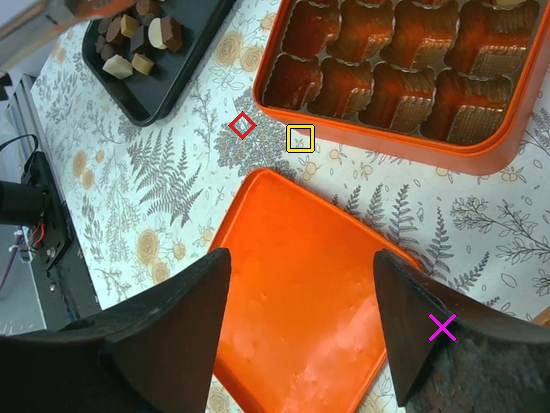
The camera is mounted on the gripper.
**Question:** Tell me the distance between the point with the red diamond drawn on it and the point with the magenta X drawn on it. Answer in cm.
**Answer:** 32.5 centimeters

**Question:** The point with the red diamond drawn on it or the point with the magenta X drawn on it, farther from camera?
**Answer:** the point with the red diamond drawn on it

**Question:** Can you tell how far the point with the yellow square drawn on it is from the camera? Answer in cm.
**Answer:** 32.9 centimeters

